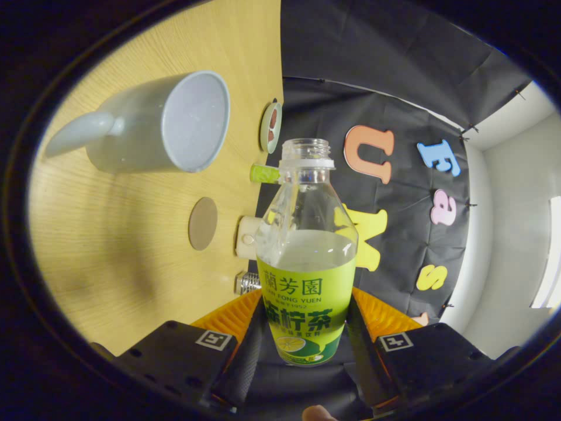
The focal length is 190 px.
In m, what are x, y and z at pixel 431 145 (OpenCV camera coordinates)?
(0.920, -0.485, 0.824)

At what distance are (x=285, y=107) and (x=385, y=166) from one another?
0.612 meters

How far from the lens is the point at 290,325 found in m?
0.095

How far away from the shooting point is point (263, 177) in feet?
1.729

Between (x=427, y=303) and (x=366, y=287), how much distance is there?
54.2 centimetres

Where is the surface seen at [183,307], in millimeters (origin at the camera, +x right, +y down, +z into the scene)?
(-155, 163, 218)

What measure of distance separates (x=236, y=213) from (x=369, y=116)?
88.7cm

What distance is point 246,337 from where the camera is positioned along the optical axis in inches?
2.85

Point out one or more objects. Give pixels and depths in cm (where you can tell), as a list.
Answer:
- small round dish [271, 127]
- grey cup [163, 125]
- round brown coaster [203, 224]: 29.2 cm
- cream-coloured cylinder [247, 238]: 48.1 cm
- clear bottle [308, 251]
- wooden table [123, 262]

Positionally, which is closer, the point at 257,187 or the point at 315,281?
the point at 315,281

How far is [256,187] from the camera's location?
2.106 feet

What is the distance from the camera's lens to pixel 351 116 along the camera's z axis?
79.2 cm

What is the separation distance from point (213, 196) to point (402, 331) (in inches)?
13.03

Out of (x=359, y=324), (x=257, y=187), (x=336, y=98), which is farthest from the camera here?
(x=336, y=98)

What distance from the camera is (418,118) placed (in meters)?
0.817

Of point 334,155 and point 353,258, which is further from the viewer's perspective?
point 334,155

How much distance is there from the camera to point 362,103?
2.584 ft

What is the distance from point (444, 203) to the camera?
2.657ft
